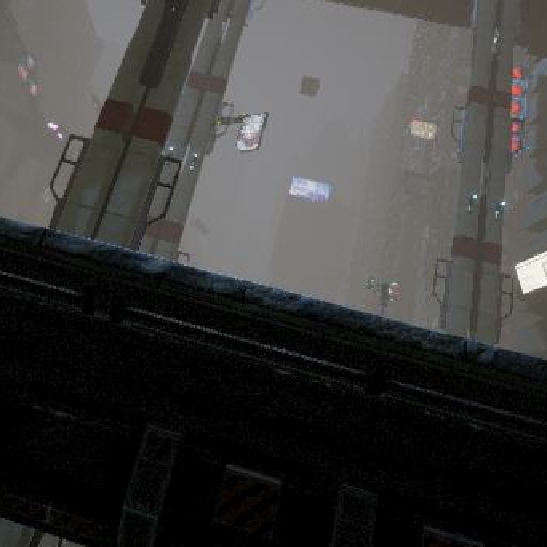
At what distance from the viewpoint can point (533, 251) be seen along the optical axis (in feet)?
122

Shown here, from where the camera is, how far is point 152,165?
1474 centimetres

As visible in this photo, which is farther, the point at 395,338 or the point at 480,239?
the point at 480,239

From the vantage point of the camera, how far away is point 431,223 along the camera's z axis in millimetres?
60622

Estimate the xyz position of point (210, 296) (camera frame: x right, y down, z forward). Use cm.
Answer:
(-47, 14, 367)

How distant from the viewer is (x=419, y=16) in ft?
123

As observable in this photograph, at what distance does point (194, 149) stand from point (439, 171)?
136ft

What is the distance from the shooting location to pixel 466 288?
2643cm

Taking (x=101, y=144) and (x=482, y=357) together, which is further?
(x=101, y=144)

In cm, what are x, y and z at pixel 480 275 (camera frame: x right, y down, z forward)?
(962, -19, 2651)

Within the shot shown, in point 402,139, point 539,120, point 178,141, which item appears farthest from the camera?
point 402,139

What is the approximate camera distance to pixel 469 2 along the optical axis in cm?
3559

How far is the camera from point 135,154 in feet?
47.9

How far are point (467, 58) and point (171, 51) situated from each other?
62.3m

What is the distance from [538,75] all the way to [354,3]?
16048mm

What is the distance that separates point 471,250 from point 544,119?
69.0 ft

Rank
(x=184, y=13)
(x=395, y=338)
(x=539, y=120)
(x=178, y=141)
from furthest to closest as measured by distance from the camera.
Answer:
(x=539, y=120) > (x=178, y=141) > (x=184, y=13) > (x=395, y=338)

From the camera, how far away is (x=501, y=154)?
2841 cm

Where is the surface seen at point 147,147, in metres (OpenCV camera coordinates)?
(-3.82, -3.84, 14.70)

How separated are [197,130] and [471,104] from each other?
15145 millimetres

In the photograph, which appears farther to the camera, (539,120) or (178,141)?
(539,120)

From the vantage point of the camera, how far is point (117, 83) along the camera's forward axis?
15071 mm

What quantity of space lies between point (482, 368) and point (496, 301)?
960 inches
